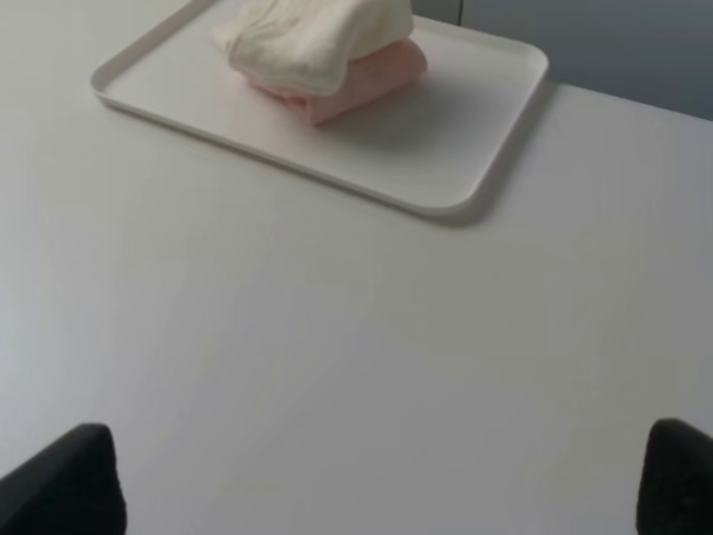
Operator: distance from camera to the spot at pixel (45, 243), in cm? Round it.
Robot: 46 cm
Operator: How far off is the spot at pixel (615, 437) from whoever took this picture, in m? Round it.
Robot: 0.36 m
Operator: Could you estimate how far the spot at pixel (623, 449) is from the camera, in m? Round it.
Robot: 0.36 m
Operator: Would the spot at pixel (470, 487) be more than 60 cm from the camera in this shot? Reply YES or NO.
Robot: NO
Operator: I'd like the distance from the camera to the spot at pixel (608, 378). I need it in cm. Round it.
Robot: 39 cm
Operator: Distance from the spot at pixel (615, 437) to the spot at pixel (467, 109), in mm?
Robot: 293 mm
